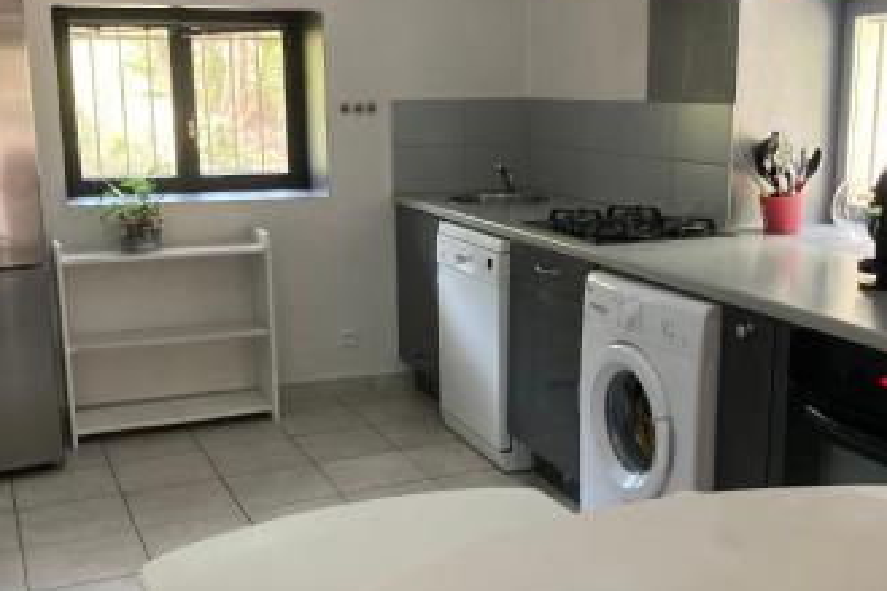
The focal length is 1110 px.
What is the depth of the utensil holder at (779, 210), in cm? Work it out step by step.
Edges: (761, 213), (804, 213)
Physical size ≈ 14.3 cm
Size in the image = 804 - 761 = 43 px
Depth = focal length · physical size / size in the image = 1110 · 14.3 / 43 = 369.1 cm
